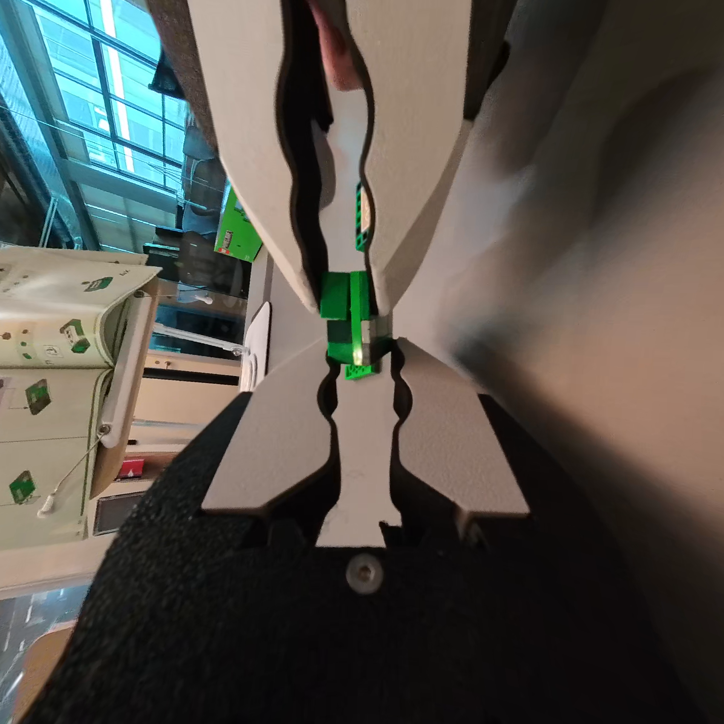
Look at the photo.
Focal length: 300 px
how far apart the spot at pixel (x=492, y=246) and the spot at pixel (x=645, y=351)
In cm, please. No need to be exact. 7 centimeters
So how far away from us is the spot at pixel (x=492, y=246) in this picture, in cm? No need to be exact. 13 centimeters
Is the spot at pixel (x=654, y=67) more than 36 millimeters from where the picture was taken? yep
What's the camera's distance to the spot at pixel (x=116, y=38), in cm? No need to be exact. 348 centimeters
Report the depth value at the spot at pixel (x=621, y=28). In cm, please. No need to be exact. 10 centimeters
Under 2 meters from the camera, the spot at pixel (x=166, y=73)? yep
